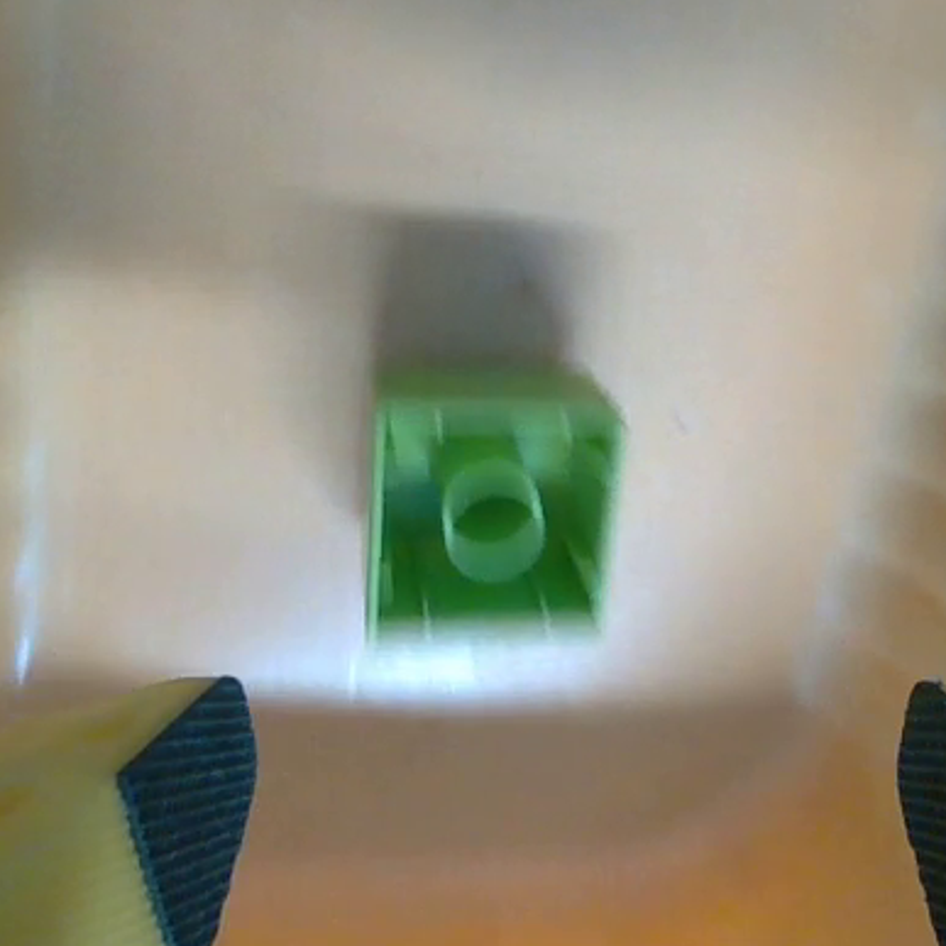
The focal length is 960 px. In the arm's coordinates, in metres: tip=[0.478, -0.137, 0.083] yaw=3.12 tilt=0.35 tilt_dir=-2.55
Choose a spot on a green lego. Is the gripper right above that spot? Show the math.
Green lego: pixel (490, 504)
Spot straight below the gripper: (495, 561)
Offset right in the picture: about 0.000 m
Offset up in the picture: about 0.007 m
Picture right, in the arm's axes = (cos(yaw), sin(yaw)) = (cos(3.12), sin(3.12)) = (-1.000, 0.022)
Picture up, in the arm's axes = (-sin(yaw), cos(yaw)) = (-0.022, -1.000)
Move = offset right * picture right + offset up * picture up = 0.000 * (-1.000, 0.022) + 0.007 * (-0.022, -1.000) = (0.000, -0.007) m
Goal = tip + move = (0.478, -0.137) + (0.000, -0.007) = (0.478, -0.144) m
Distance to move = sqrt(0.000^2 + (-0.007)^2) = 0.007 m
Lined up (within 0.02 m)? 0.007 < 0.02, so yes
